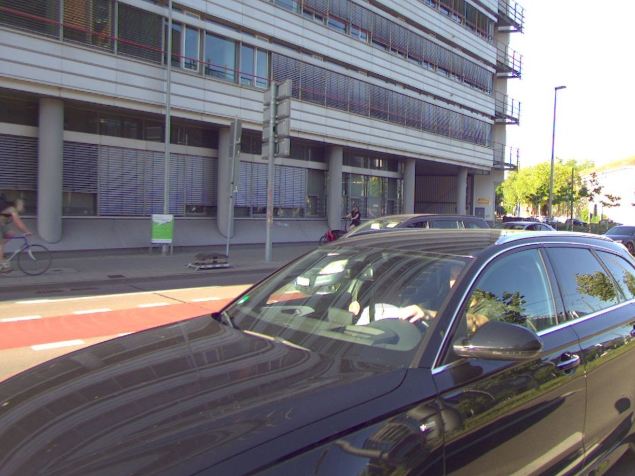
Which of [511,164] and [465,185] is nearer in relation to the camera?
[465,185]

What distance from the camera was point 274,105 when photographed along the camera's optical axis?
15.5m

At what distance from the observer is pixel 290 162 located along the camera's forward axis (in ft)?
71.3

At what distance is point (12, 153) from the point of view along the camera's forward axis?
14543 millimetres

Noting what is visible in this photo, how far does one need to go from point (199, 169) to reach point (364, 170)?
30.6 feet

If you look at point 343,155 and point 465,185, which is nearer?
point 343,155

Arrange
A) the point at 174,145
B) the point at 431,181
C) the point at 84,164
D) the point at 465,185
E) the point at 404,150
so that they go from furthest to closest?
the point at 431,181 > the point at 465,185 > the point at 404,150 > the point at 174,145 > the point at 84,164

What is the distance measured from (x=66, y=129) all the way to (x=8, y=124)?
149 cm

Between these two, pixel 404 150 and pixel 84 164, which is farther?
pixel 404 150

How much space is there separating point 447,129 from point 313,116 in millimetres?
11079

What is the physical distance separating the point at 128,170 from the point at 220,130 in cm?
359

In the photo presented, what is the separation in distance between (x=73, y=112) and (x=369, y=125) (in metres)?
12.7

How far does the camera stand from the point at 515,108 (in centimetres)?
3556

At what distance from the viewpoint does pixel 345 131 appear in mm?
22492

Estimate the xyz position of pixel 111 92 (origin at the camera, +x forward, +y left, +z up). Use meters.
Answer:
(15.07, 5.99, 4.09)

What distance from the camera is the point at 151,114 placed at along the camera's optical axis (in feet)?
55.7

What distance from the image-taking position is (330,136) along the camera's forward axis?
72.0 feet

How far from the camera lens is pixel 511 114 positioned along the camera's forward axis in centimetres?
3552

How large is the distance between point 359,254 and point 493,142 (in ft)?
121

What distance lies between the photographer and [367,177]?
2580 cm

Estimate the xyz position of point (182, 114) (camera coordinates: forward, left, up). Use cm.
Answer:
(1695, 440, 390)

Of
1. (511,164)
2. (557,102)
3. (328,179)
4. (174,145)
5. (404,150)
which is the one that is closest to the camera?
(174,145)

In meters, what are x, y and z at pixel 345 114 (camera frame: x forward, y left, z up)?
(22.44, -1.27, 5.24)
